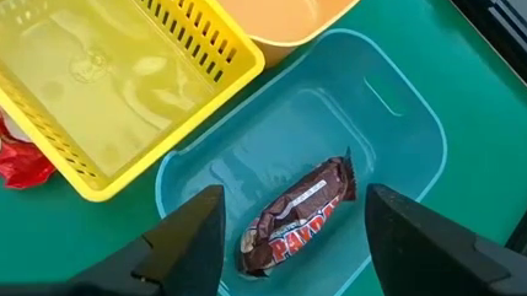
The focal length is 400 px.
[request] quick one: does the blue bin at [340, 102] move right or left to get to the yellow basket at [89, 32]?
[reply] left
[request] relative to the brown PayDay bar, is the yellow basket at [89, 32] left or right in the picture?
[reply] left
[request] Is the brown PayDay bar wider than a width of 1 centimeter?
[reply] yes
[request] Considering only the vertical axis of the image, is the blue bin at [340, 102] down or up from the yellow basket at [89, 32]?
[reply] down
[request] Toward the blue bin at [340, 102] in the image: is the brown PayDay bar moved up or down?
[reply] up
